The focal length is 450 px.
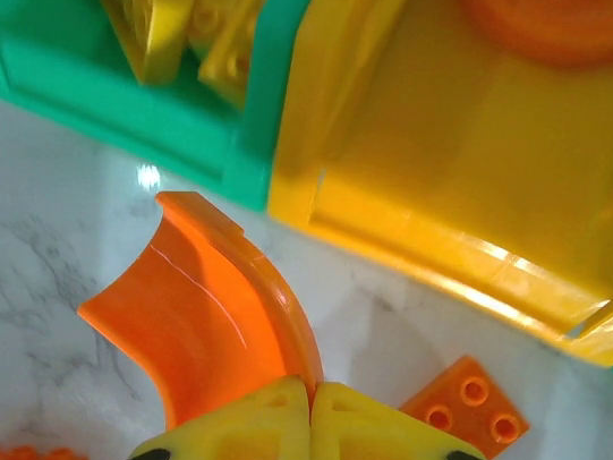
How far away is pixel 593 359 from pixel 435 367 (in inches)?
2.10

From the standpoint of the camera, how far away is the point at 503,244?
12.9cm

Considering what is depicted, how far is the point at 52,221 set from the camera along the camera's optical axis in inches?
7.55

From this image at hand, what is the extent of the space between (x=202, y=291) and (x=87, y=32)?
5.87 inches

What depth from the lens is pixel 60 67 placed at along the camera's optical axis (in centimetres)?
15.0

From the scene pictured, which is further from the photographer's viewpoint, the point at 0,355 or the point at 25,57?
the point at 0,355

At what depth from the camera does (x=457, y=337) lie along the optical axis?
0.17 m

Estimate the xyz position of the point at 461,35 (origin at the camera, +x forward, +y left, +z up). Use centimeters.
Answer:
(18.0, -6.3, 7.9)

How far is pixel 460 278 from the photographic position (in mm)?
140

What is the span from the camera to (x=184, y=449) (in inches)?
2.50

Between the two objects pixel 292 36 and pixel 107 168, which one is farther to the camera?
pixel 107 168

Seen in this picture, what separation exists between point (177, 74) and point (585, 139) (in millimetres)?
159

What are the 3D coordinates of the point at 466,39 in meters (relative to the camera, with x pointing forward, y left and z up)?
(0.180, -0.065, 0.077)

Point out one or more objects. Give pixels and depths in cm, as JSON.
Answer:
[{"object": "counter", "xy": [15, 275], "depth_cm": 19.1}, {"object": "curved orange brick", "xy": [213, 308], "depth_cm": 10.6}, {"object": "small orange studded brick", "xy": [466, 406], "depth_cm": 15.7}, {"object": "yellow-orange bin", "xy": [456, 173], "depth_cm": 17.4}]

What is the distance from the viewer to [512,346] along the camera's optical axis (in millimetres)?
169

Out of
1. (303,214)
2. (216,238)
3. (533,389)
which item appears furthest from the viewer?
(533,389)

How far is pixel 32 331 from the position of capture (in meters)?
0.19

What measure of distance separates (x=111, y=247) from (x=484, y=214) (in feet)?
0.50
